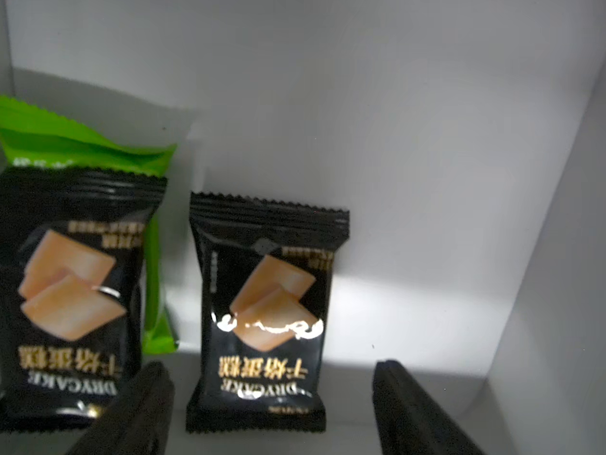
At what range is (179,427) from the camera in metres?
0.126

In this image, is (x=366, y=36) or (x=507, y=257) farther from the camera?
(x=507, y=257)

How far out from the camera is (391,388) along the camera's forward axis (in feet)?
0.261

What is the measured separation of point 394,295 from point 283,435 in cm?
6.9

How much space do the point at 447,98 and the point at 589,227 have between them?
0.058 meters

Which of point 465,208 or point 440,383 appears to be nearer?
point 465,208

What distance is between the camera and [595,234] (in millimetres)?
112

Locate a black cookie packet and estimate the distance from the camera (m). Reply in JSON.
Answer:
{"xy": [263, 315], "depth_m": 0.111}

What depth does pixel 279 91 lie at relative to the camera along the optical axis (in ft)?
0.317

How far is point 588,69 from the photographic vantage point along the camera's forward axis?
0.365ft

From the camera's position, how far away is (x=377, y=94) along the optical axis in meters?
0.103

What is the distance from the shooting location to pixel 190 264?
4.36 inches

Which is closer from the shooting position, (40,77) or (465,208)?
(40,77)

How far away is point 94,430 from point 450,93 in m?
0.130

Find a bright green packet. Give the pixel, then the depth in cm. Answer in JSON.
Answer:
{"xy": [76, 140], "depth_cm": 8.5}

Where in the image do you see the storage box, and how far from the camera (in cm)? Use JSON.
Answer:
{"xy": [420, 170], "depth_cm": 11.5}

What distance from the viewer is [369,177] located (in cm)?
11.2

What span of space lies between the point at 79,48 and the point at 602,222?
0.537 feet

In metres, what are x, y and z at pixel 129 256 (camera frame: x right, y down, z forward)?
(-0.049, 0.008, 0.085)

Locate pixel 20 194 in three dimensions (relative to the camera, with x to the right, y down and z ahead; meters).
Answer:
(-0.076, -0.008, 0.077)
